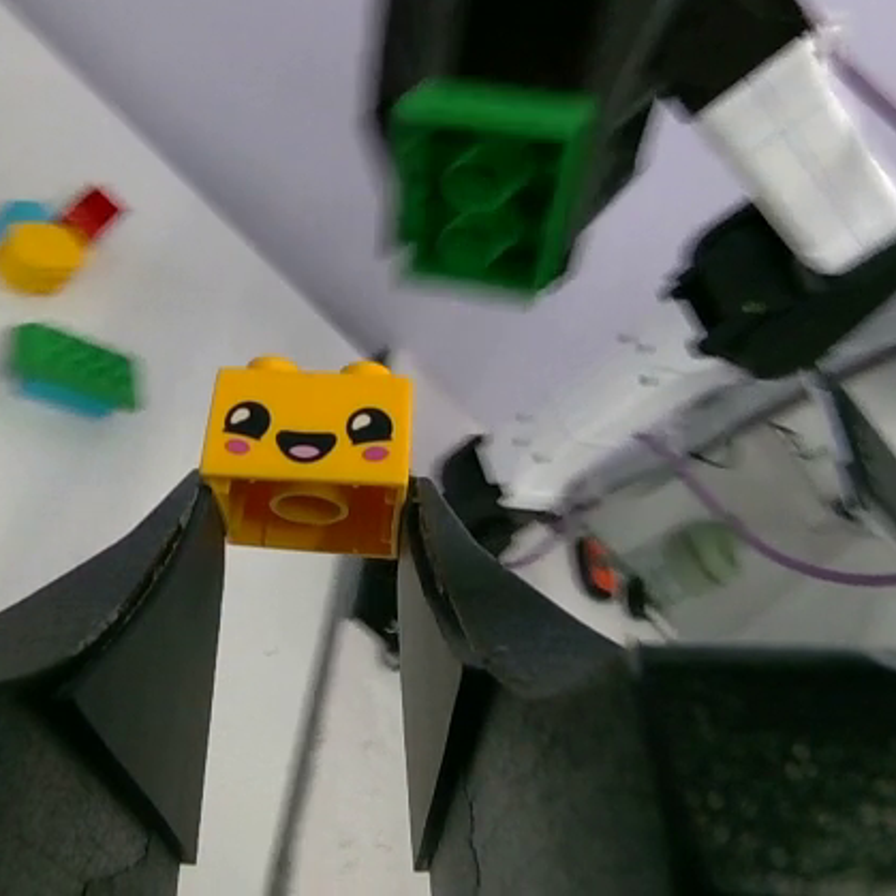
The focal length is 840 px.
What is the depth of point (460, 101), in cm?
14.6
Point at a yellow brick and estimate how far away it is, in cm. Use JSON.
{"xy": [309, 452], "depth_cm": 13.1}
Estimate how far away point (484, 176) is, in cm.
15.6
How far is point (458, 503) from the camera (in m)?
0.660
